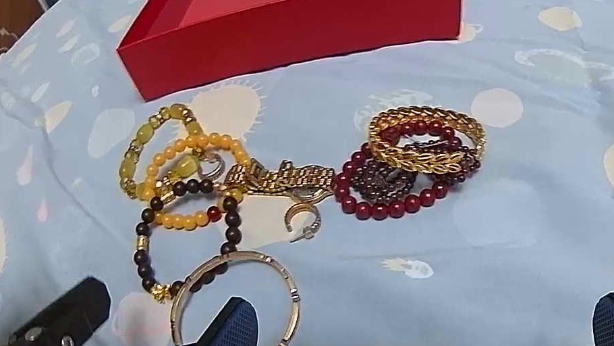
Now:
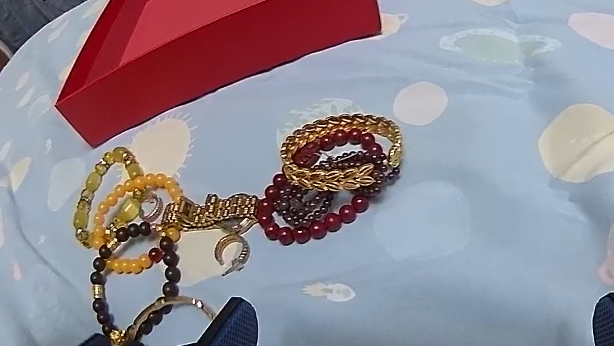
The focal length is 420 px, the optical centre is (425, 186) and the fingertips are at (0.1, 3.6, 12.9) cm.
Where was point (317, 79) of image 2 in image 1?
[395, 71]
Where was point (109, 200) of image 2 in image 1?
[167, 153]
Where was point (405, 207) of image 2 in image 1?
[483, 198]
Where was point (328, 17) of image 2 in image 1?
[409, 15]
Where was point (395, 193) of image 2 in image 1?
[474, 185]
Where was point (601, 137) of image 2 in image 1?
out of view
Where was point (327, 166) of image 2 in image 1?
[416, 149]
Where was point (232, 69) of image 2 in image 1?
[305, 48]
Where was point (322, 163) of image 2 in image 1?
[408, 146]
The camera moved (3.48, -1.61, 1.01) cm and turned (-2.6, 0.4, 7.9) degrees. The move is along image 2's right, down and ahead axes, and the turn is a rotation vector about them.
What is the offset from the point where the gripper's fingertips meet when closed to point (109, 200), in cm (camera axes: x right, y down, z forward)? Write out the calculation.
Same point in image 1: (167, 153)
Lens distortion: too large to triangulate
Depth by eye: about 19.4 cm
Right of the camera: about -18.5 cm
Down from the camera: about 0.8 cm
Offset = (right, down, depth) - fingertips = (-18.5, 0.8, 19.4) - (0.1, 3.6, 12.9) = (-18.6, -2.8, 6.5) cm
If I closed now, would that point be between the fingertips? no
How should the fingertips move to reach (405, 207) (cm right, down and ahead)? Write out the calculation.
Same point in image 1: (483, 198)
Lens distortion: small
With the camera's turn undone = (483, 198) rotated by (2.6, -0.4, -7.9) degrees = (480, 171)
Disparity in x = 480 - 405 = 75 px
Pixels from centre = 480 - 425 = 55 px
Depth = (focal length * move right - pixels from centre * move ahead) / disparity = (420 * 3.48 - 55 * 1.01) / 75 = (1461.6 - 55.55) / 75 = 1406.05 / 75 = 18.7 cm
Right of the camera = (x - centre x) * depth / focal length = (405 - 425) * 18.7 / 420 = -0.9 cm
Down from the camera = (y - centre y) * depth / focal length = (207 - 186) * 18.7 / 420 = 0.9 cm
Offset = (right, down, depth) - fingertips = (-0.9, 0.9, 18.7) - (0.1, 3.6, 12.9) = (-1.0, -2.7, 5.8) cm
If I closed now, would that point be between the fingertips? no
